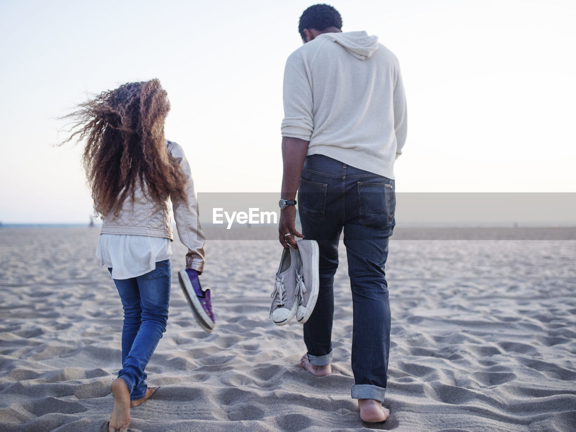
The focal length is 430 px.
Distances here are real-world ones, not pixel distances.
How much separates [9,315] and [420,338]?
3.78m

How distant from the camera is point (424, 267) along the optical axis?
25.3 feet

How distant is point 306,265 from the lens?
2019 millimetres

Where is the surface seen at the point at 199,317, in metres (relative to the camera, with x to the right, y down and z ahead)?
(-0.42, 0.48, 2.04)

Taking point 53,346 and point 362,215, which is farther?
point 53,346

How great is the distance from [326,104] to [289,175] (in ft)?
1.27

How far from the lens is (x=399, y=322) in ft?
12.6

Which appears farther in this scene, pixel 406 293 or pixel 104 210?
pixel 406 293

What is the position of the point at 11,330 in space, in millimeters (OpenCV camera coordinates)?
(-2305, 955, 3625)

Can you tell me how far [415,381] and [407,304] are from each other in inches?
91.1

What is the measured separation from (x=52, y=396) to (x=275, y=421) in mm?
1235

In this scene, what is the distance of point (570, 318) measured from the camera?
3.71m

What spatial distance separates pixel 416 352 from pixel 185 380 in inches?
61.8

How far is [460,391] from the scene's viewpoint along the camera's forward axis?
2232 millimetres

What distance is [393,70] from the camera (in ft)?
7.09

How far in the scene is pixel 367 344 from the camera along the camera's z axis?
195 cm

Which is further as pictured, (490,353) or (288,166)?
(490,353)

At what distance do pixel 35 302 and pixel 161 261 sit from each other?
11.3 feet

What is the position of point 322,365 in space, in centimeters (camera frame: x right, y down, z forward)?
(20, 87, 250)

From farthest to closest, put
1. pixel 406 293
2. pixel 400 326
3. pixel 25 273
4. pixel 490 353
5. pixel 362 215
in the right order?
1. pixel 25 273
2. pixel 406 293
3. pixel 400 326
4. pixel 490 353
5. pixel 362 215

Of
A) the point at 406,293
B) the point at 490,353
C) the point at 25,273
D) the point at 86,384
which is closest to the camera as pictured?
the point at 86,384

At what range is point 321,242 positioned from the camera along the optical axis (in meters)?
2.17

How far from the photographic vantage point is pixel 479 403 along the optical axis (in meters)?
2.08
